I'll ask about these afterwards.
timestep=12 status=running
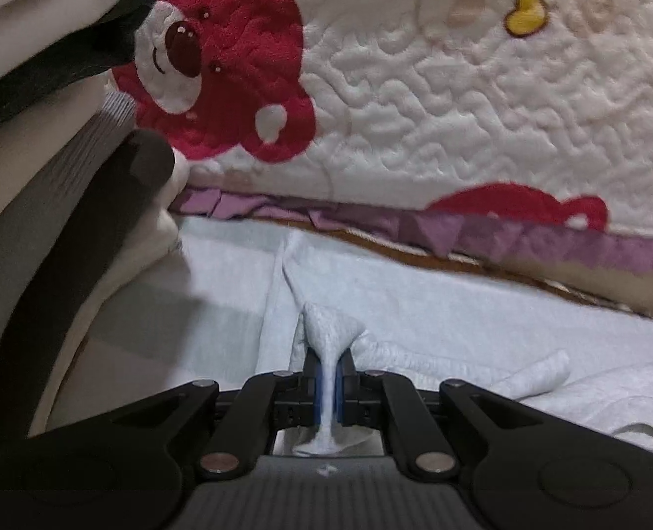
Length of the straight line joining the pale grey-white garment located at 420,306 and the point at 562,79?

about 22.8 cm

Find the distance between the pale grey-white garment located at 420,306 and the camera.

about 30.8 cm

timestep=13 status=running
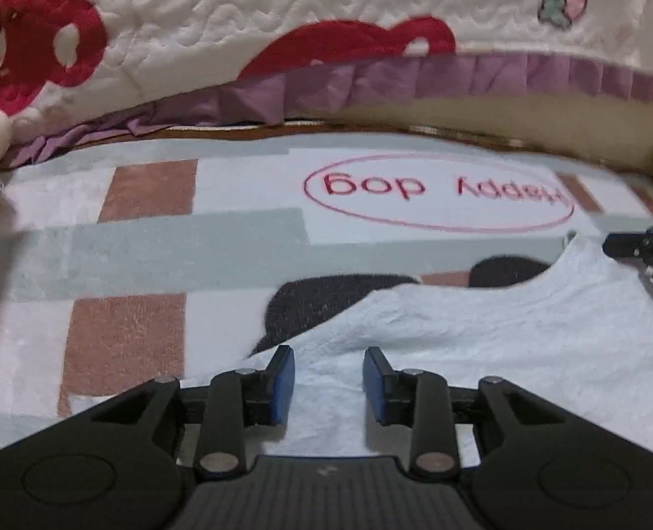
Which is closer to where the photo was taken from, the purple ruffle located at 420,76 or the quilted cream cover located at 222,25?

the quilted cream cover

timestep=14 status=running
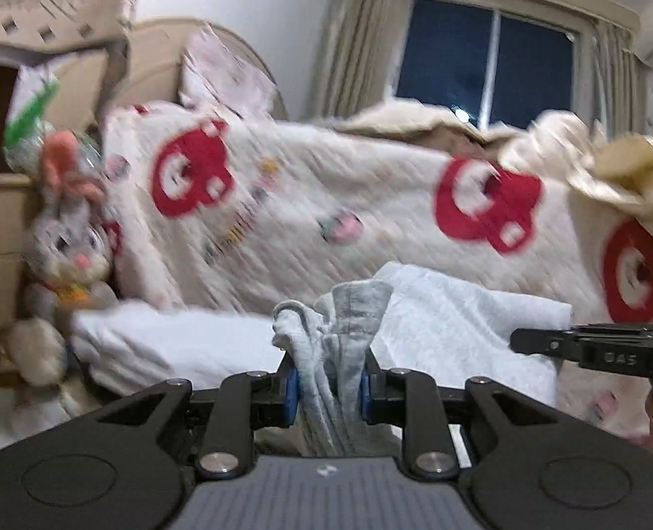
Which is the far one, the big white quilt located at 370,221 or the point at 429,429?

the big white quilt located at 370,221

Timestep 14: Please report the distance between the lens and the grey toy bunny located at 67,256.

about 56.7 cm

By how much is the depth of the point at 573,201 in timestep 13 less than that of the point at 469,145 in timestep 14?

78.0 cm

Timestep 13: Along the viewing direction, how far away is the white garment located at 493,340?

about 17.4 cm

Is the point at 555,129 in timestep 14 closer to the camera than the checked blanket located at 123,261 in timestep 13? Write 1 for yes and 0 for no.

0

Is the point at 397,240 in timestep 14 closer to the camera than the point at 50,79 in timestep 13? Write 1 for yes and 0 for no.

0

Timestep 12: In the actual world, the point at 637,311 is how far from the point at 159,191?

about 56.2 cm

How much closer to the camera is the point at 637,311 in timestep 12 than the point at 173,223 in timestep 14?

38.4 cm

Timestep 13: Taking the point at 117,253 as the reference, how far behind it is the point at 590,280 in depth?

about 3.1 cm

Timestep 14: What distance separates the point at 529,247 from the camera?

about 56.9 cm

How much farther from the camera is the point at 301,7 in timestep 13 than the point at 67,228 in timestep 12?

6.2 cm

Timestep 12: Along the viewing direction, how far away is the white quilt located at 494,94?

about 24.2 cm

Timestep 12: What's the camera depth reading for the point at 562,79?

about 21.7 cm

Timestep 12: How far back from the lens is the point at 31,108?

about 11.1 cm

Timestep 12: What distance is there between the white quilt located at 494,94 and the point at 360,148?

about 12.0 cm

